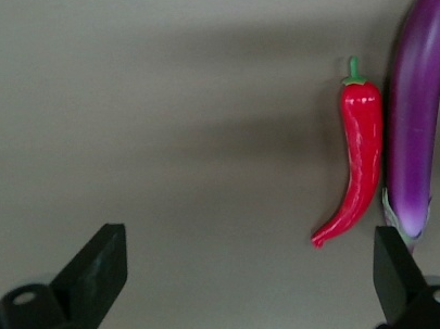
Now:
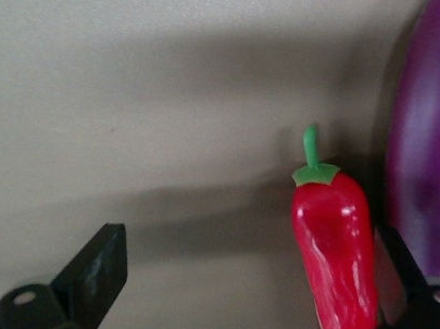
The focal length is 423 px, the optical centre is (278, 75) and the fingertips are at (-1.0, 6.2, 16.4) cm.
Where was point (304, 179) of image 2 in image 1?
[350, 82]
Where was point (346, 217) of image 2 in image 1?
[370, 103]
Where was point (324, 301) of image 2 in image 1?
[354, 147]
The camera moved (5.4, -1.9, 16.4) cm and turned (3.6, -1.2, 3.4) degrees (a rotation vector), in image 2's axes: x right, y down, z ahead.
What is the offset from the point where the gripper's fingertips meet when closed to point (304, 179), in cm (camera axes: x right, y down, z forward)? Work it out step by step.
Same point in image 1: (350, 82)
Lens distortion: small
With the camera's turn undone = (350, 82) rotated by (-3.6, 1.2, -3.4) degrees = (360, 104)
Disparity in y = 104 - 179 = -75 px
Pixels from centre = 104 - 75 = 29 px
Depth = (focal length · move down - pixels from centre · move ahead) / disparity = (423 · (-1.9) - 29 · 16.4) / (-75) = (-803.7 - 475.6) / (-75) = -1279.3 / (-75) = 17.1 cm
Right of the camera = (x - centre x) · depth / focal length = (304 - 278) · 17.1 / 423 = 1.1 cm
Down from the camera = (y - centre y) · depth / focal length = (179 - 75) · 17.1 / 423 = 4.2 cm
From the fingertips = (right, down, depth) - fingertips = (1.1, 4.2, 17.1) - (-1.0, 6.2, 16.4) = (2.1, -2.0, 0.7) cm
Between the fingers? no
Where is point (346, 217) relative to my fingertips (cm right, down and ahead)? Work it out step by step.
Same point in image 1: (370, 103)
Lens distortion: small
With the camera's turn undone = (370, 103) rotated by (-3.6, 1.2, -3.4) degrees = (382, 124)
Disparity in y = 124 - 217 = -93 px
Pixels from centre = 124 - 75 = 49 px
Depth = (focal length · move down - pixels from centre · move ahead) / disparity = (423 · (-1.9) - 49 · 16.4) / (-93) = (-803.7 - 803.6) / (-93) = -1607.3 / (-93) = 17.3 cm
Right of the camera = (x - centre x) · depth / focal length = (346 - 278) · 17.3 / 423 = 2.8 cm
Down from the camera = (y - centre y) · depth / focal length = (217 - 75) · 17.3 / 423 = 5.8 cm
From the fingertips = (right, down, depth) - fingertips = (2.8, 5.8, 17.3) - (-1.0, 6.2, 16.4) = (3.8, -0.4, 0.9) cm
Between the fingers? maybe
